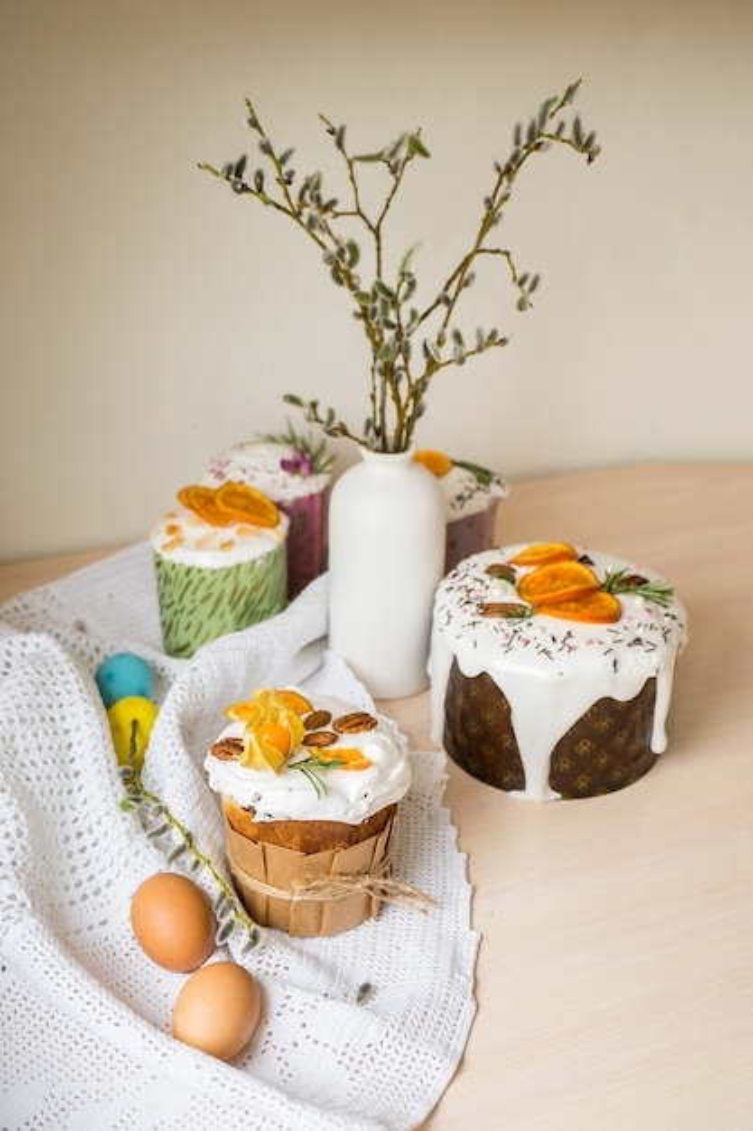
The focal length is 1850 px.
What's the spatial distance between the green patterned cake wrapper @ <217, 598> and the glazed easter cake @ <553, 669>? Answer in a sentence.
I'd say 0.9 ft.

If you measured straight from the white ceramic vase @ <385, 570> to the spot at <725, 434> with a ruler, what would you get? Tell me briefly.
Just about 1.9 ft.

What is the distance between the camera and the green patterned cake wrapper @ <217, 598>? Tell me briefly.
About 4.4 ft from the camera.

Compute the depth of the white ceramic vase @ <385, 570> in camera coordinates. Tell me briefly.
Maybe 4.3 ft.

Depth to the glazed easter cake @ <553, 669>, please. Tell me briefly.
3.9 ft or so.

